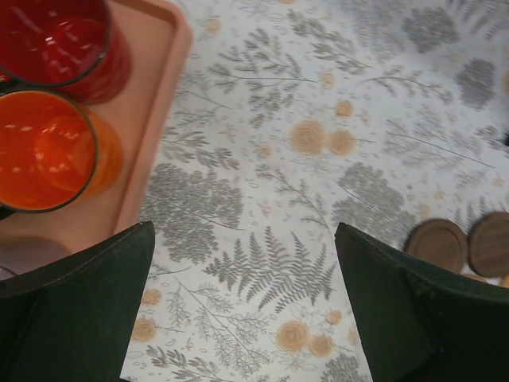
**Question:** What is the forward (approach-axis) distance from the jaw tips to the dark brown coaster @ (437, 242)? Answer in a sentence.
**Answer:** In the pointing direction, the distance still to close between the jaws and the dark brown coaster @ (437, 242) is 4.8 inches.

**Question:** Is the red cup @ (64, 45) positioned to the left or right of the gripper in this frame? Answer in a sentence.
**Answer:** The lateral correction needed for the red cup @ (64, 45) is to the left.

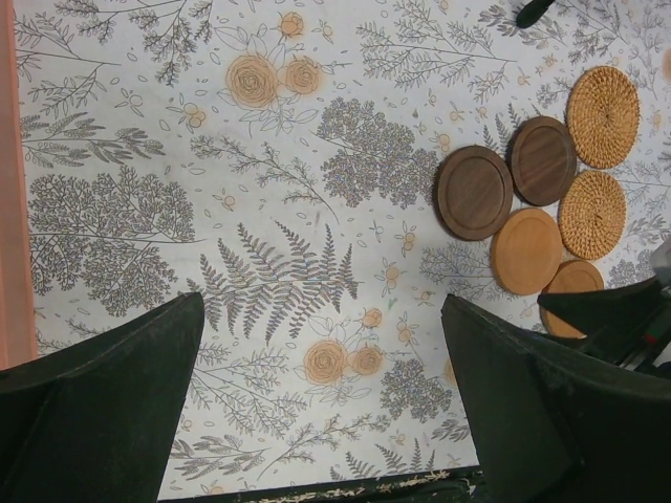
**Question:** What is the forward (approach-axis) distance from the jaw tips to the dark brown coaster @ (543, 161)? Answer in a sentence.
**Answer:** In the pointing direction, the distance still to close between the jaws and the dark brown coaster @ (543, 161) is 10.1 inches.

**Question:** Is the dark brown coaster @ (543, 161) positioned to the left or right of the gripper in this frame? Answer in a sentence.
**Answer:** The lateral correction needed for the dark brown coaster @ (543, 161) is to the right.

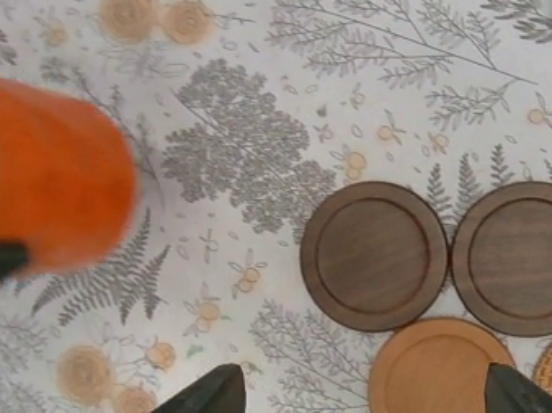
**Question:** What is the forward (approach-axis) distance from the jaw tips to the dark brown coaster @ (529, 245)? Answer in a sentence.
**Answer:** In the pointing direction, the distance still to close between the jaws and the dark brown coaster @ (529, 245) is 7.0 inches.

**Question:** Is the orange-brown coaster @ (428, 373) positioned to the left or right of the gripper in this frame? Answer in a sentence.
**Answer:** The lateral correction needed for the orange-brown coaster @ (428, 373) is to the right.

